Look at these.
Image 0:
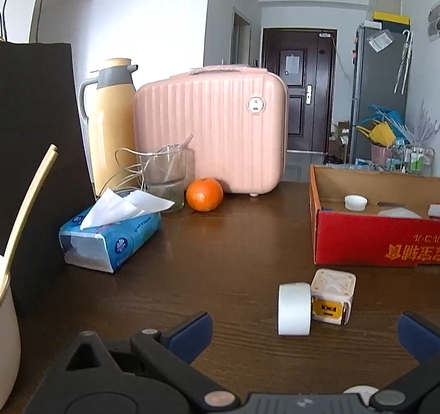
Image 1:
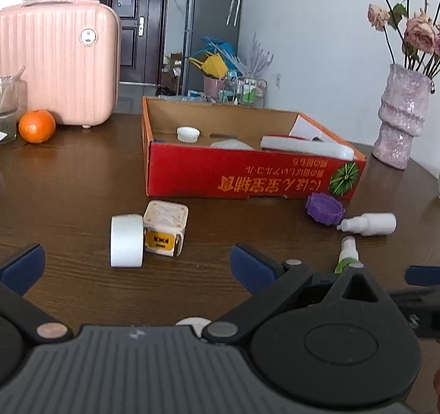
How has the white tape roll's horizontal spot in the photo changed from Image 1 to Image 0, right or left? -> Right.
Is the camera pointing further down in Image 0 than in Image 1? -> No.
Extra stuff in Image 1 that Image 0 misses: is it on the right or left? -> Right.
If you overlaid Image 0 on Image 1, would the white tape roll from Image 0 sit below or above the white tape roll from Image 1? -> Below.
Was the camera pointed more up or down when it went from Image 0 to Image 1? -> Down.
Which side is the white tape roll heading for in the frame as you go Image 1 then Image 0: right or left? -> Right.
